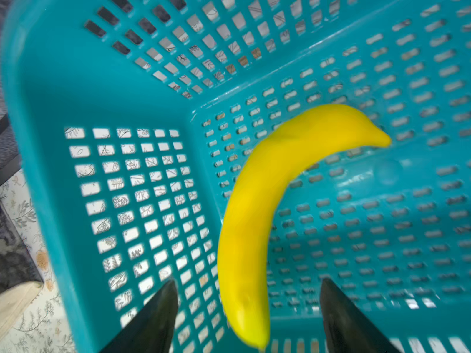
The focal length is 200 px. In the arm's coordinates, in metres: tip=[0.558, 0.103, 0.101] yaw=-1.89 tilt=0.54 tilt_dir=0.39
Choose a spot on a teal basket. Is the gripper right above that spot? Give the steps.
Teal basket: at (52, 153)
Going straight down, the gripper lands at: (279, 237)
Error right in the picture: about -0.103 m
Error up in the picture: about 0.062 m
Picture right, in the arm's axes = (cos(yaw), sin(yaw)) = (cos(-1.89), sin(-1.89)) = (-0.314, -0.949)
Picture up, in the arm's axes = (-sin(yaw), cos(yaw)) = (0.949, -0.314)
Move = error right * picture right + error up * picture up = -0.103 * (-0.314, -0.949) + 0.062 * (0.949, -0.314) = (0.091, 0.078) m
New position = tip + move = (0.558, 0.103) + (0.091, 0.078) = (0.649, 0.181) m
Distance to move = sqrt(0.091^2 + 0.078^2) = 0.120 m
Lined up (within 0.02 m)? 0.120 >= 0.02, so no
